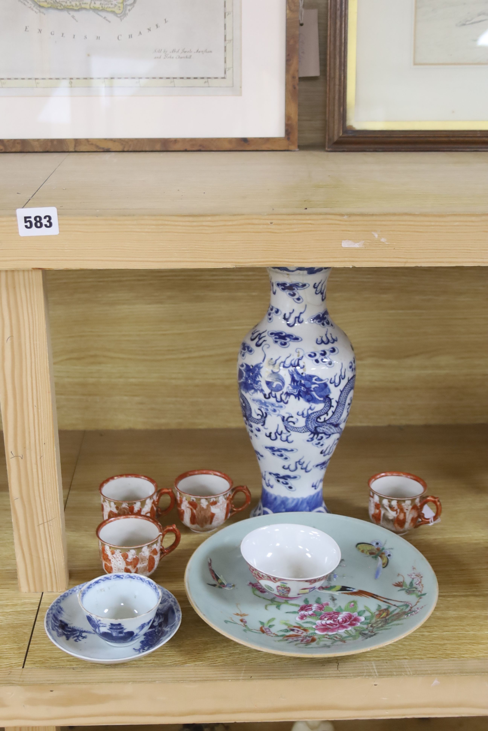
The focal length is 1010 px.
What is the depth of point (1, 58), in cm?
105.6
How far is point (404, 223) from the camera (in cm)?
85.8
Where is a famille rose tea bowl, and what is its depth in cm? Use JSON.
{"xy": [290, 558], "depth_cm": 102.6}
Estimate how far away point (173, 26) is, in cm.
106.6
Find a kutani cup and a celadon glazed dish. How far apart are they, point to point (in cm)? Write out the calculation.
Kutani cup: at (133, 544), depth ≈ 106.7 cm
Celadon glazed dish: at (325, 613), depth ≈ 97.2 cm
Gap in the image plane ≈ 20.3 cm
Depth gap = 106.7 - 97.2 = 9.5 cm
Total distance = √(gap in the image plane² + depth gap²) = √(20.3² + 9.5²) = 22.4 cm
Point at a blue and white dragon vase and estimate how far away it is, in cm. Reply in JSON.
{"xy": [295, 390], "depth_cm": 101.9}
